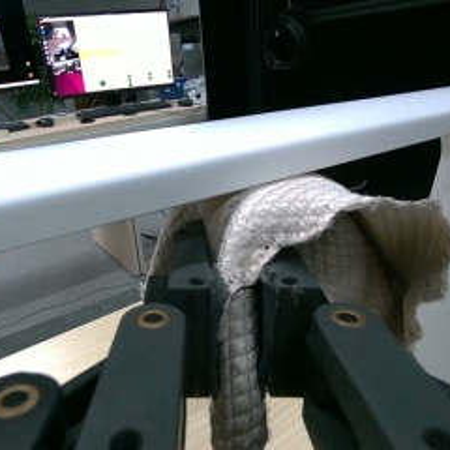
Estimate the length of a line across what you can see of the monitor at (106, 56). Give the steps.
Actual size ≈ 59.6 cm
Edge pixels: (45, 60), (171, 53)
Apparent size = √((171 − 45)² + (60 − 53)²) = 126 px
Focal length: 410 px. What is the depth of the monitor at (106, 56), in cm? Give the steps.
Depth = focal length × actual size ÷ apparent size = 410 × 59.6 ÷ 126 = 193.9 cm
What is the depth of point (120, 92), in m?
2.03
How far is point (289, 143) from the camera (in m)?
0.10
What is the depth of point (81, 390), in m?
0.07
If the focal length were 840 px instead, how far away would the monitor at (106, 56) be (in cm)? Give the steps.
Depth = focal length × actual size ÷ apparent size = 840 × 59.6 ÷ 126 = 397.3 cm
